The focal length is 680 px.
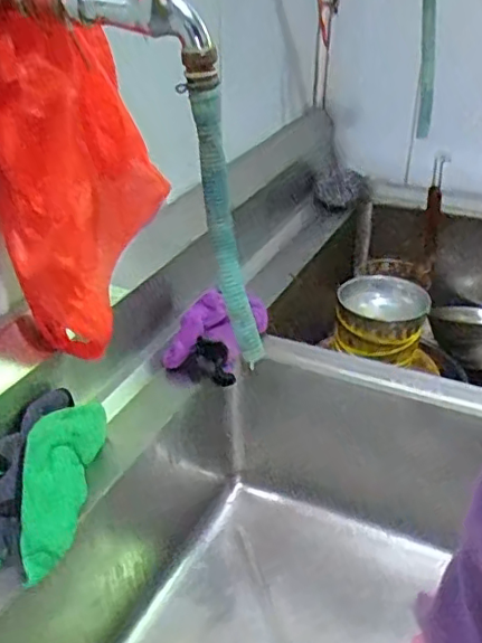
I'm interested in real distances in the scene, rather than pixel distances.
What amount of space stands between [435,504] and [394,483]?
5.7cm

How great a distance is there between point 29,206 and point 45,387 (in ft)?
0.63

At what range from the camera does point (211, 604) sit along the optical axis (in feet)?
2.58

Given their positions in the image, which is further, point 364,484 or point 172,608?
point 364,484

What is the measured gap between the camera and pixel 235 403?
82.1cm

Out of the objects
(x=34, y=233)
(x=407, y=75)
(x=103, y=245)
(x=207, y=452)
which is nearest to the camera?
(x=34, y=233)

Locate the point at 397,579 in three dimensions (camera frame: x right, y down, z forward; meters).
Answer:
(0.189, 0.311, 0.808)

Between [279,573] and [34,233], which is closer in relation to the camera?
[34,233]

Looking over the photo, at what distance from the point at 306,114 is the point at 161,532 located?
0.75m

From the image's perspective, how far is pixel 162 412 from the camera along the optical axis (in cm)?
75.9

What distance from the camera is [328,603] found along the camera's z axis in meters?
0.80

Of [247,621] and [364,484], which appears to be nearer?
[247,621]

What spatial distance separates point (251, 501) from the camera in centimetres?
89.9

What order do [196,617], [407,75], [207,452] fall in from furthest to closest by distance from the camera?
[407,75]
[207,452]
[196,617]

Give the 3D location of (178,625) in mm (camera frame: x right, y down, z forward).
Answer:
(-71, 343, 758)

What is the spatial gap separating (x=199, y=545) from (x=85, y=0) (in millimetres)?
638

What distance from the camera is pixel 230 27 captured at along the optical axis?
0.86 meters

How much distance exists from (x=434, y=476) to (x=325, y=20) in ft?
2.44

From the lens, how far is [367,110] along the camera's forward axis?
118.7cm

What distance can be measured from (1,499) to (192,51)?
1.305 feet

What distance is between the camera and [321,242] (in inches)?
43.69

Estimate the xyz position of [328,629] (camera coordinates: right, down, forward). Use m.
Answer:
(0.101, 0.357, 0.778)

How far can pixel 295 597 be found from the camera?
2.632 ft
